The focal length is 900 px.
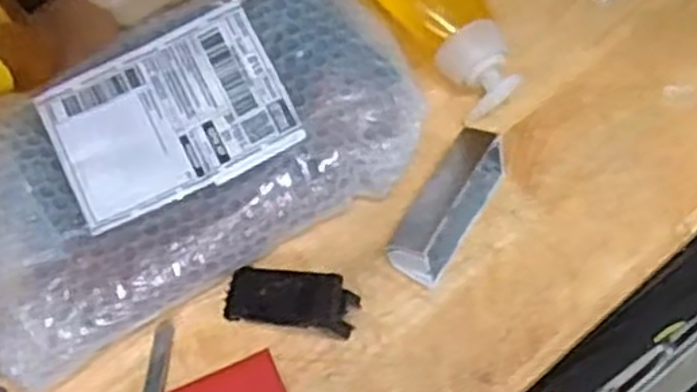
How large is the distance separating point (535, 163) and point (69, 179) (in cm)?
30.7

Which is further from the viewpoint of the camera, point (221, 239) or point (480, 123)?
point (480, 123)

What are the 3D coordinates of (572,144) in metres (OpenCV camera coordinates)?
(0.157, -0.036, 0.619)

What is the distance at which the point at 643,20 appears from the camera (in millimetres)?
663

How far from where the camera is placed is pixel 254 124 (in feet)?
1.917

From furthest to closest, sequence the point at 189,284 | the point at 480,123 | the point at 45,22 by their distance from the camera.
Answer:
the point at 45,22
the point at 480,123
the point at 189,284

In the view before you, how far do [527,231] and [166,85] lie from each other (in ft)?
0.849

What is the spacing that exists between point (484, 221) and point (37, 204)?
0.285m

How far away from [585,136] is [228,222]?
253mm

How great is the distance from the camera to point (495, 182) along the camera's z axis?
613 mm

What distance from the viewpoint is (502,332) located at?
57.1cm

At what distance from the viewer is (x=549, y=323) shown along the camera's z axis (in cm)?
57.3

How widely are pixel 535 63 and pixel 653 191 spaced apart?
12.7cm

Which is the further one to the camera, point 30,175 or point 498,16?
point 498,16

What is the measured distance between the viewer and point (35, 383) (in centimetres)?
56.7

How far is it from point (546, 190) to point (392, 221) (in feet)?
0.354

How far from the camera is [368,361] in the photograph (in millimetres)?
575

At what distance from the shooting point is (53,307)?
55.4 cm

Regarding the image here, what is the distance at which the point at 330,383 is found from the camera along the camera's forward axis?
572 mm

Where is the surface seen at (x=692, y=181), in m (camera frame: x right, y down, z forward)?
(0.239, -0.011, 0.608)

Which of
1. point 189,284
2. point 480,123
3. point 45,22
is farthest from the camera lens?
point 45,22

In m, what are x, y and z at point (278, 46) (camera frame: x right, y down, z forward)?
(-0.045, -0.098, 0.603)

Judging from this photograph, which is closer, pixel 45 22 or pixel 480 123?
pixel 480 123
